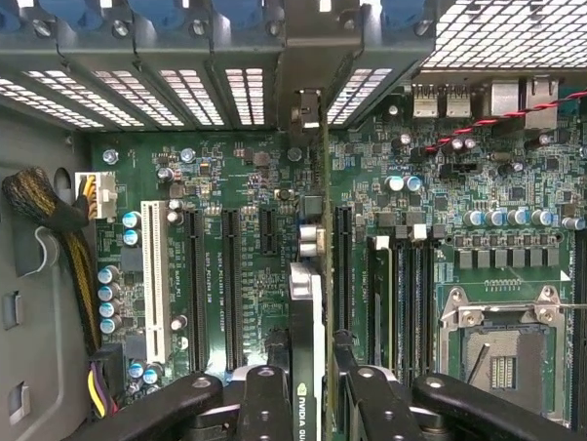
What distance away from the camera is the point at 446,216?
0.221 metres

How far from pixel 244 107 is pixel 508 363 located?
207mm

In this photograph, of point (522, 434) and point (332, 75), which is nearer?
point (522, 434)

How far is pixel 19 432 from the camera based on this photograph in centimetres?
15.3

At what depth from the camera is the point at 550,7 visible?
0.125 metres

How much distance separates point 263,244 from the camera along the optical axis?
20.9cm

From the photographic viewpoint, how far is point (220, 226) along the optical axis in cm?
21.3

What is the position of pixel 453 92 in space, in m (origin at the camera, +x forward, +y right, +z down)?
(0.201, 0.084, -0.067)

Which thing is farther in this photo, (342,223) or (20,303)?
(342,223)

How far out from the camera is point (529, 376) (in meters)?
0.226

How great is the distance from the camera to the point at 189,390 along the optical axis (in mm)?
95

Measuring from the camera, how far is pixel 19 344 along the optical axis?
6.08 inches

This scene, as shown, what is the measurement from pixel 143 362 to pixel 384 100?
195 mm

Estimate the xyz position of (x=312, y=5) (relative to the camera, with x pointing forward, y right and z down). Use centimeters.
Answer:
(10.0, 0.5, -5.6)

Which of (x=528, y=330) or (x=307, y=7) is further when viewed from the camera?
(x=528, y=330)

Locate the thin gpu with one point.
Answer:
[307,307]

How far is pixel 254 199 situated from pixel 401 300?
0.333ft

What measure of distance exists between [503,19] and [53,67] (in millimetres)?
147

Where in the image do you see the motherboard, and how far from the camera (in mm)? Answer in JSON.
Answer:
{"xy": [242, 172], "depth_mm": 213}
